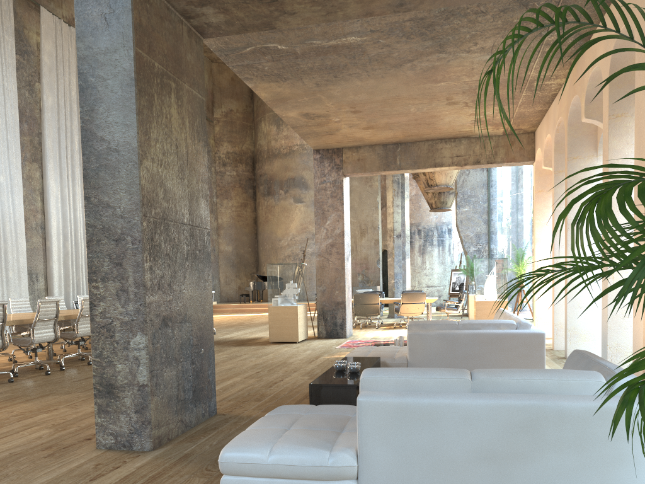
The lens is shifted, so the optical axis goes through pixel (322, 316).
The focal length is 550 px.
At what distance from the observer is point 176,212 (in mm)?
4246

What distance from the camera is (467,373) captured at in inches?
102

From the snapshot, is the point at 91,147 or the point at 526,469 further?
the point at 91,147

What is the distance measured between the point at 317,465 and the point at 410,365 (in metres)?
3.31

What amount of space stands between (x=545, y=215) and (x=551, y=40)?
4544 mm

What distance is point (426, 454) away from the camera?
2.49m

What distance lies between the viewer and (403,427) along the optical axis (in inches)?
98.6

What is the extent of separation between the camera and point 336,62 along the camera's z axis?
22.4ft

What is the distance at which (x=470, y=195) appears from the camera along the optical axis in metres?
16.8

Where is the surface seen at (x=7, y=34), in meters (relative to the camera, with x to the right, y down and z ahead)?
(-7.72, -6.92, 13.59)

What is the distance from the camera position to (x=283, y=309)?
10.7m

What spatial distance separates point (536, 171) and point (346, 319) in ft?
15.1

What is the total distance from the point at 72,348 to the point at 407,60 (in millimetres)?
8084

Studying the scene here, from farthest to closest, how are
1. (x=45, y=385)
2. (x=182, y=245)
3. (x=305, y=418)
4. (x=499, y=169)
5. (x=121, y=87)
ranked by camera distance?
(x=499, y=169), (x=45, y=385), (x=182, y=245), (x=121, y=87), (x=305, y=418)

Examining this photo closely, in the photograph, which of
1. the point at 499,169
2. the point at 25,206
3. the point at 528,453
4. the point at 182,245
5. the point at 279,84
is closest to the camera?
the point at 528,453

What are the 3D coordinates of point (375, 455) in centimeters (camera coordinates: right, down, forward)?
(24, 64, 254)

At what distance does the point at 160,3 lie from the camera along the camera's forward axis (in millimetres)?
4053

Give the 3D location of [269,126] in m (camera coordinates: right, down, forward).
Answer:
(-2.45, -8.78, 25.51)

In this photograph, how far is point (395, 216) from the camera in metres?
17.0

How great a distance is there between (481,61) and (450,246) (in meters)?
17.5

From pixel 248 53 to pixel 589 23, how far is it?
5821 mm

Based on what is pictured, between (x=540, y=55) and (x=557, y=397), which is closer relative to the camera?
(x=557, y=397)

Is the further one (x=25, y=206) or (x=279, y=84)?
(x=25, y=206)
